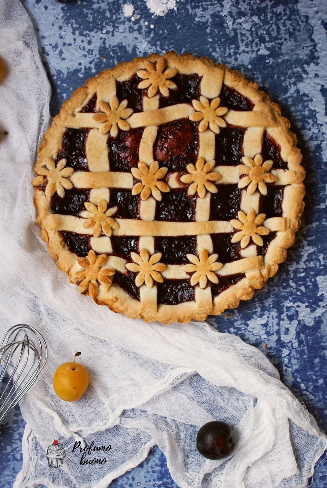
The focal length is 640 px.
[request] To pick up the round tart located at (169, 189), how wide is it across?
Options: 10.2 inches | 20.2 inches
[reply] 10.2 inches
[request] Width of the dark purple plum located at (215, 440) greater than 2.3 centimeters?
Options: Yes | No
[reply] Yes
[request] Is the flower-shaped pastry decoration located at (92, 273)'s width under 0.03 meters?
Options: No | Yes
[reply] No
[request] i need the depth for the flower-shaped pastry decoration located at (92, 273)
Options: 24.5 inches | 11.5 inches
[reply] 24.5 inches
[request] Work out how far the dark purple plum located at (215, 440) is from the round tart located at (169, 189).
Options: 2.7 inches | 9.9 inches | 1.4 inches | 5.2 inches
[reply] 9.9 inches
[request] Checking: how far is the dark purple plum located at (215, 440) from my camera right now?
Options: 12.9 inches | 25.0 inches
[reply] 25.0 inches
